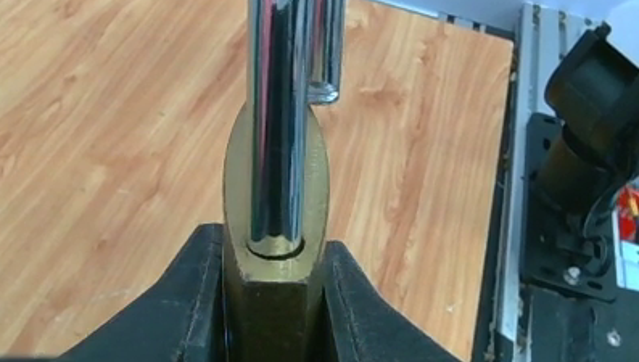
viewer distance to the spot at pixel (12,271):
44 centimeters.
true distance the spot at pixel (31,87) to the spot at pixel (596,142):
44 centimeters.
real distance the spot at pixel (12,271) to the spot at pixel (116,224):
8 centimeters.
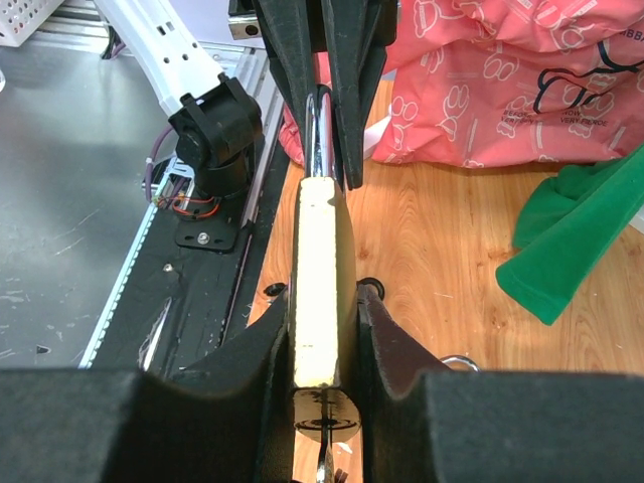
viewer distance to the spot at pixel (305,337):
9 centimeters.
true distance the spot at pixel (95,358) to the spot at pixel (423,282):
35 centimeters.
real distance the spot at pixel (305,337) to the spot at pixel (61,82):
76 centimeters.
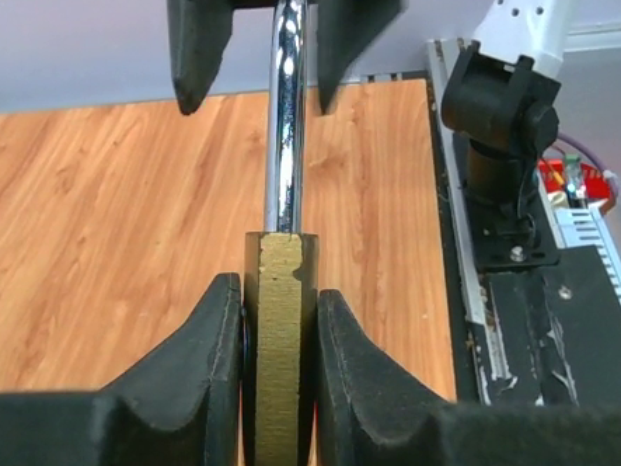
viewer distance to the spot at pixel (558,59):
48 centimeters.
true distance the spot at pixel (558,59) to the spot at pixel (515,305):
20 centimeters.
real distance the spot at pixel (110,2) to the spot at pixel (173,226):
37 centimeters.
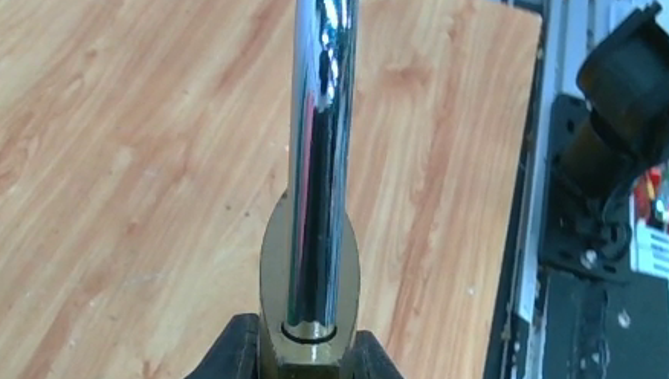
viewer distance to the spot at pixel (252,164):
51 centimeters.
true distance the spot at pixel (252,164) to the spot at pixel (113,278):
14 centimeters.
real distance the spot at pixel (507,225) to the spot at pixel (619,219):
9 centimeters.
